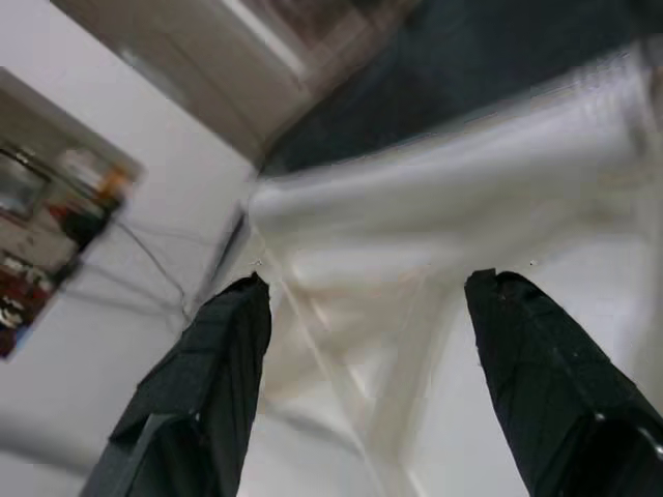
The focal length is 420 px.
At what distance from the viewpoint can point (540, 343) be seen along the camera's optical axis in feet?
0.234

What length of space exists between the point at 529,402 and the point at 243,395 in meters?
0.052

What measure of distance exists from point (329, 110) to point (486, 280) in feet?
2.194

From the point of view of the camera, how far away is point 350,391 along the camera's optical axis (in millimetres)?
254

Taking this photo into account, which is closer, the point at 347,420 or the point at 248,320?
the point at 248,320

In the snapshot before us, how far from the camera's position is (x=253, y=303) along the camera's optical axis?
0.093m

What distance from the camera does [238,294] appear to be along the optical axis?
0.092 m

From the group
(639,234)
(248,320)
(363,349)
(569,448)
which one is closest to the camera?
(569,448)

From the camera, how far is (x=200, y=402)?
62 millimetres

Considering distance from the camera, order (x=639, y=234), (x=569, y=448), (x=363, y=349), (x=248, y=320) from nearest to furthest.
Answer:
(x=569, y=448), (x=248, y=320), (x=639, y=234), (x=363, y=349)

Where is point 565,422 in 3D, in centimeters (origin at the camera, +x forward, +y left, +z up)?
(6.4, -3.6, -2.7)

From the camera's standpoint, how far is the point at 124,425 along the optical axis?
0.201ft

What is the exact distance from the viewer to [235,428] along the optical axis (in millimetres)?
75

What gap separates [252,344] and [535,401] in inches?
2.19

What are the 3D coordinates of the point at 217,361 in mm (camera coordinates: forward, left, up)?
(69, 19, -19)

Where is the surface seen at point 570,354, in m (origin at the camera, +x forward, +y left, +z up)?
(0.068, -0.039, -0.018)

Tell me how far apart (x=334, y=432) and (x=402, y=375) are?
1.99 inches

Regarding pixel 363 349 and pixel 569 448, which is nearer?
pixel 569 448

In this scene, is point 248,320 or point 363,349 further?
point 363,349

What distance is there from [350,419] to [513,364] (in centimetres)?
17.6

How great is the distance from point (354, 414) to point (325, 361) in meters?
0.056

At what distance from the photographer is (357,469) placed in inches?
8.34

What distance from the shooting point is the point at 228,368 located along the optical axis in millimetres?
72
